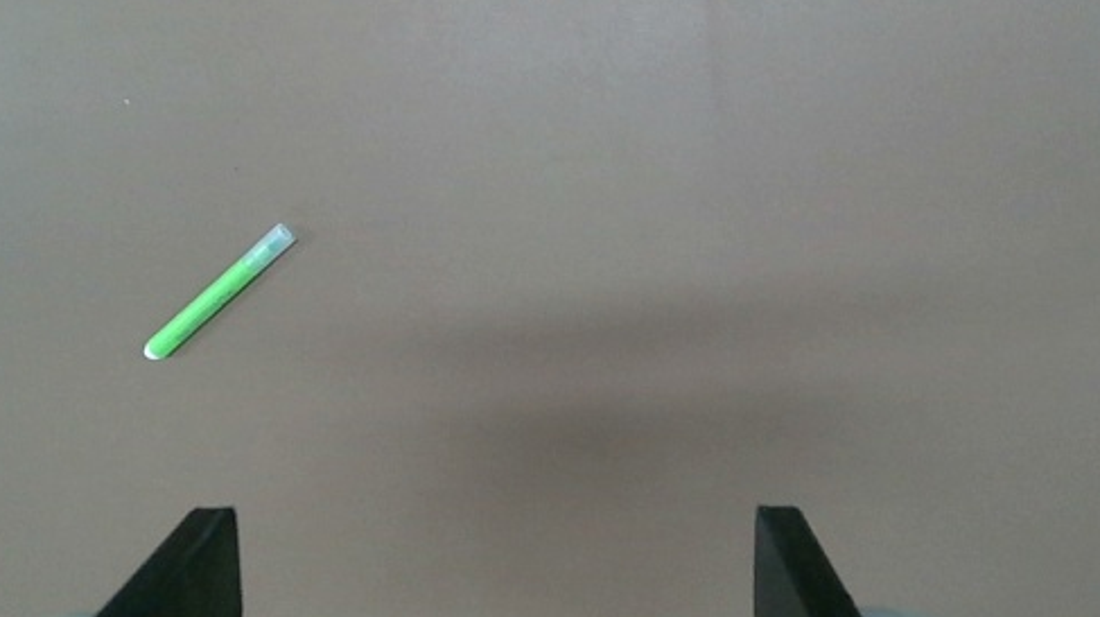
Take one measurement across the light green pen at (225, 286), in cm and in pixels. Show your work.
Physical span ≈ 13.4 cm
Endpoints: (147, 357), (288, 231)
Apparent span = √((288 − 147)² + (357 − 231)²) = 189 px
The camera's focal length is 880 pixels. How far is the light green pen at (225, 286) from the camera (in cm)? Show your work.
Distance = focal length × physical span ÷ apparent span = 880 × 13.4 ÷ 189 = 62.4 cm
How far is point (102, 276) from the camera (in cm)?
60.1
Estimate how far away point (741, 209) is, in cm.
55.3
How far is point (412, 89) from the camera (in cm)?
56.7
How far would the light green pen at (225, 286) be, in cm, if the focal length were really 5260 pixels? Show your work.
Distance = focal length × physical span ÷ apparent span = 5260 × 13.4 ÷ 189 = 372.9 cm
